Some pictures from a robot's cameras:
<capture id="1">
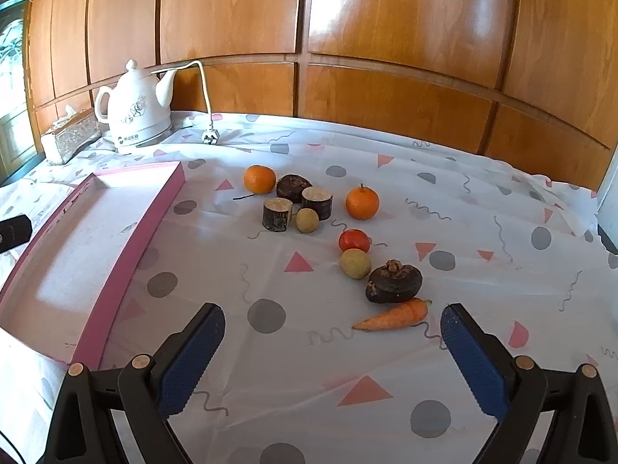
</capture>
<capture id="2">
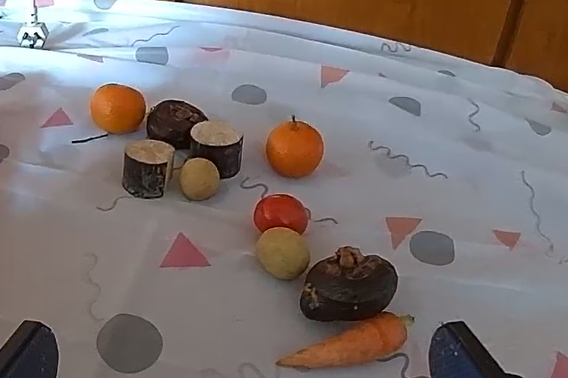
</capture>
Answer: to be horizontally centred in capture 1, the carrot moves left.
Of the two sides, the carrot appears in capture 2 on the right.
